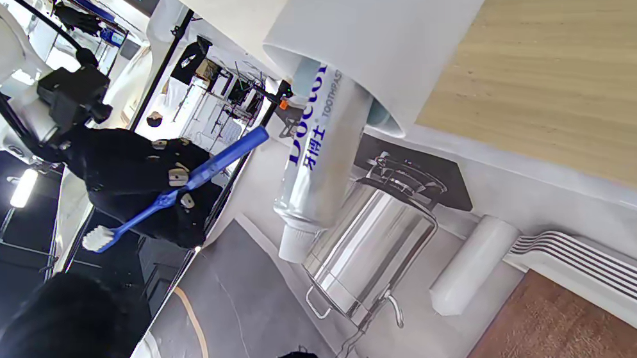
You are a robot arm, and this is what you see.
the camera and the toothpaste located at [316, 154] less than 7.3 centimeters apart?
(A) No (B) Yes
A
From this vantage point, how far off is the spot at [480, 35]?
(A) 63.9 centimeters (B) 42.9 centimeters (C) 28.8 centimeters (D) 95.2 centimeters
C
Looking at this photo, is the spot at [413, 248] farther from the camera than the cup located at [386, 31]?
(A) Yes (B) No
A
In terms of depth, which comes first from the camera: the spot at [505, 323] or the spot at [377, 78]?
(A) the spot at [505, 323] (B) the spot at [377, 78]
B
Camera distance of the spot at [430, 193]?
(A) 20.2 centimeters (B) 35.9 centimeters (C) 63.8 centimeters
C
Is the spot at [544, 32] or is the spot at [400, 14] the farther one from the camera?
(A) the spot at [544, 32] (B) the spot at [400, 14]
A
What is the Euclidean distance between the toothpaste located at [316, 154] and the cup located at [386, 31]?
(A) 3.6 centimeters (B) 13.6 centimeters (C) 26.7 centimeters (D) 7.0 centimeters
D
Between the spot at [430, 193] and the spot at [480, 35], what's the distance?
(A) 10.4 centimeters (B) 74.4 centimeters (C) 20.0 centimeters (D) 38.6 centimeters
D
